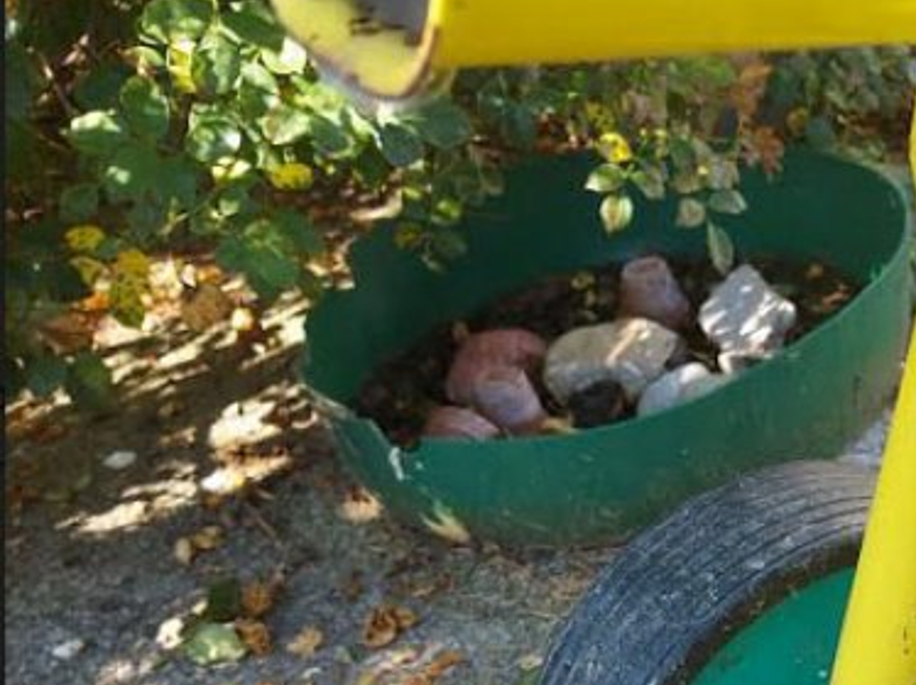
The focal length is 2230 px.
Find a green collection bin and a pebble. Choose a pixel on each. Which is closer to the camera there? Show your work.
Green collection bin: pixel (628, 448), depth ≈ 131.7 cm
Pebble: pixel (608, 358), depth ≈ 148.4 cm
Comparison: 131.7 < 148.4
Answer: green collection bin
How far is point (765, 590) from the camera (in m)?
0.962
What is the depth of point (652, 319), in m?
1.538
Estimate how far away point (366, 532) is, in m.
1.438
